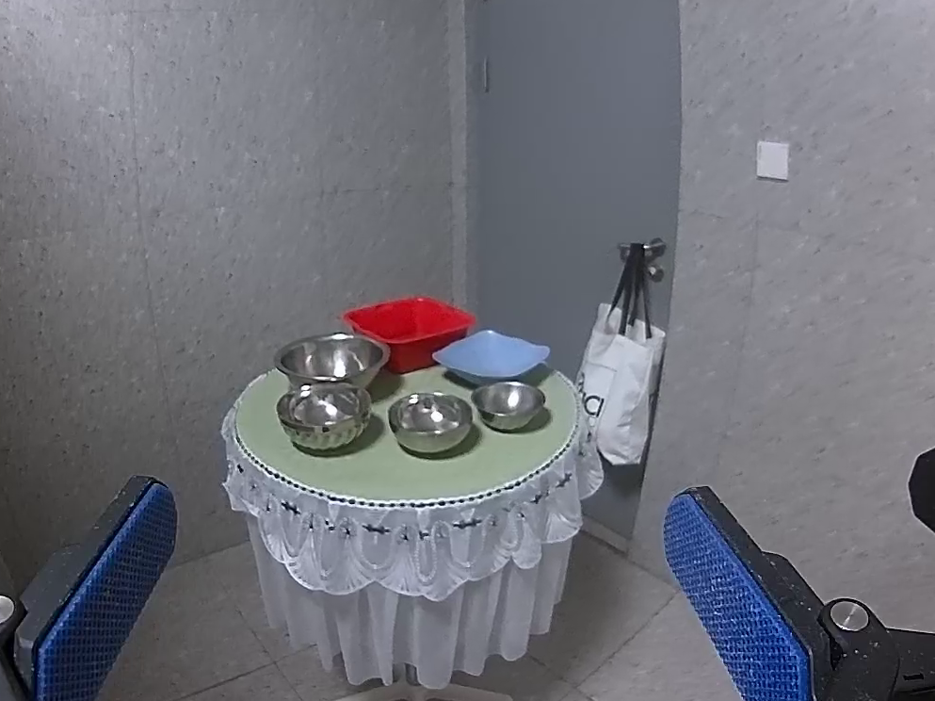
(1) If someone accidentally deleted half the image and the metal bowl near (318,415) vanished, which half went, left or right?
(1) left
(2) right
Solution: (1) left
(2) If a grasp were aimed at the exact centre of this view, on which side of the gripper would the metal bowl near (318,415) be, right or left?
(1) left
(2) right
Solution: (1) left
